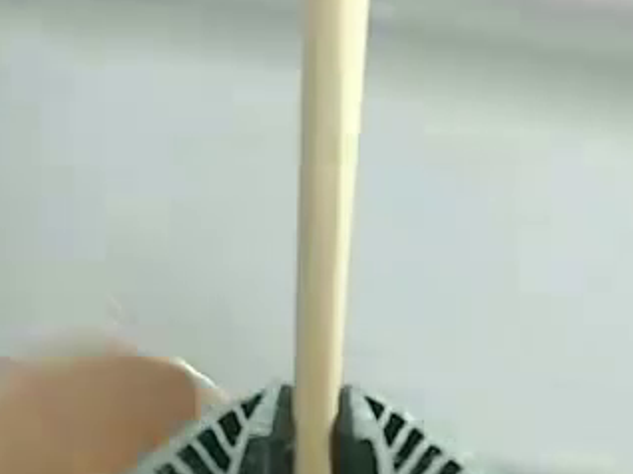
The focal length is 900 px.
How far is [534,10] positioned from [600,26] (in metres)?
0.030

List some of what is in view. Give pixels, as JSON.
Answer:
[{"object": "upright chopstick", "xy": [335, 48]}, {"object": "paper cup", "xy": [52, 449]}]

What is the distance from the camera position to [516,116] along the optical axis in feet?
1.402

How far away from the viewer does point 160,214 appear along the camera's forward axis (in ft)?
1.713

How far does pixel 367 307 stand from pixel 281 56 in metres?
0.147

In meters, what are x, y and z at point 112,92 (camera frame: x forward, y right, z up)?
(0.496, -0.110, 0.078)

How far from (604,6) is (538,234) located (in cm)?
11.9

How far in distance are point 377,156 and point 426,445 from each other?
0.356 meters

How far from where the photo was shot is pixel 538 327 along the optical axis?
47.4 cm

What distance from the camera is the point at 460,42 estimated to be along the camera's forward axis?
1.371ft

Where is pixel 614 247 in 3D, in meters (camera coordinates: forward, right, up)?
(0.441, 0.149, -0.006)

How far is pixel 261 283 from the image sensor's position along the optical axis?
20.48 inches

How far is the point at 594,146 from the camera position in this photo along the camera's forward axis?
422mm

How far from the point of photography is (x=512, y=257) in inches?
18.16

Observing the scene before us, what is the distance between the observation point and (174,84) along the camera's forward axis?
18.98 inches
